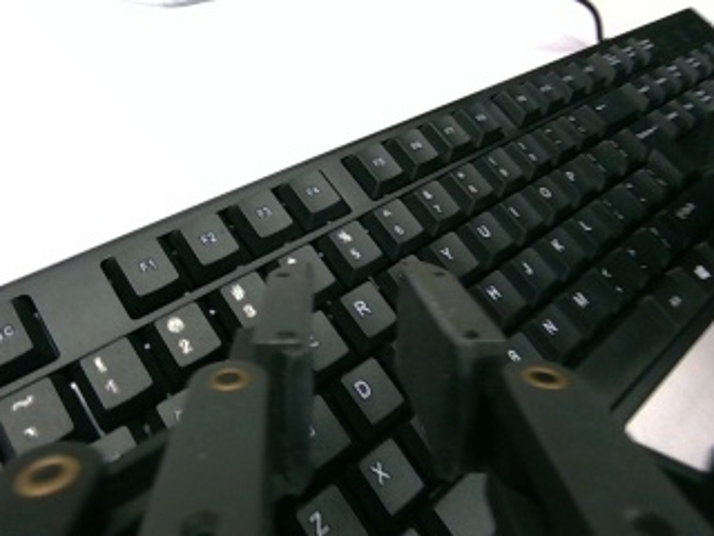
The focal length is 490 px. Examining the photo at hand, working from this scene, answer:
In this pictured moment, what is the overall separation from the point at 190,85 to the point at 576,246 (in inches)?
6.34

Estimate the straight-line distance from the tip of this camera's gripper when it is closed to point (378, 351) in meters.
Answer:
0.032

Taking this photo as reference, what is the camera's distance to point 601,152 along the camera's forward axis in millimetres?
214

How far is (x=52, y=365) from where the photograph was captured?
10.9cm

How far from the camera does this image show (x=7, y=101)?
16.1 cm

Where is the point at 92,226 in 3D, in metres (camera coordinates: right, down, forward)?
(-0.085, -0.013, 0.149)

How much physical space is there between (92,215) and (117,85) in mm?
61

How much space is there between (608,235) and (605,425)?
0.476 ft

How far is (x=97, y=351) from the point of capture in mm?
112

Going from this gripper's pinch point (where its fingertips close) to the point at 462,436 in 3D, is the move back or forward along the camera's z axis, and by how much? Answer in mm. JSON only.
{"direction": "back", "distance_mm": 34}

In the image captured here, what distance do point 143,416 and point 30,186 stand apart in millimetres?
91

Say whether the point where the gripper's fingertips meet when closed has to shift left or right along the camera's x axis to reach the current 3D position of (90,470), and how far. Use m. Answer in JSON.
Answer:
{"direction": "left", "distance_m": 0.032}

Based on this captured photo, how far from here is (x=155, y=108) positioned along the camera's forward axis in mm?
180

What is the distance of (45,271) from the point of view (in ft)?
0.390

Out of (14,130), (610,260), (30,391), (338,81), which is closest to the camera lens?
(30,391)

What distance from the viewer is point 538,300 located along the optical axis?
0.167 m

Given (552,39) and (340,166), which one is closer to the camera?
(340,166)

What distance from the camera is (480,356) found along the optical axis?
77 millimetres

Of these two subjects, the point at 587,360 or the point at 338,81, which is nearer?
the point at 587,360

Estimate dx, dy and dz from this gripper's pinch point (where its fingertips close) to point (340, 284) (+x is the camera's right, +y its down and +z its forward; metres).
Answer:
(-0.005, -0.003, 0.030)

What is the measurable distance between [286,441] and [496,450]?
0.033 meters

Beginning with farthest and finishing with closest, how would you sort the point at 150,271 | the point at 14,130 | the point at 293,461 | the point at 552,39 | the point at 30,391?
the point at 552,39 → the point at 14,130 → the point at 150,271 → the point at 30,391 → the point at 293,461

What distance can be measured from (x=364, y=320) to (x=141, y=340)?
6.1 centimetres

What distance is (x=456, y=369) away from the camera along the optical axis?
0.078 meters

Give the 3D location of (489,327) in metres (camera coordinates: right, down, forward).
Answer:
(0.022, 0.010, 0.082)

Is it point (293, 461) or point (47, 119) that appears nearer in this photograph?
point (293, 461)

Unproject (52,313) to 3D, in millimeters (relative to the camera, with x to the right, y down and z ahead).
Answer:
(-76, 11, 115)
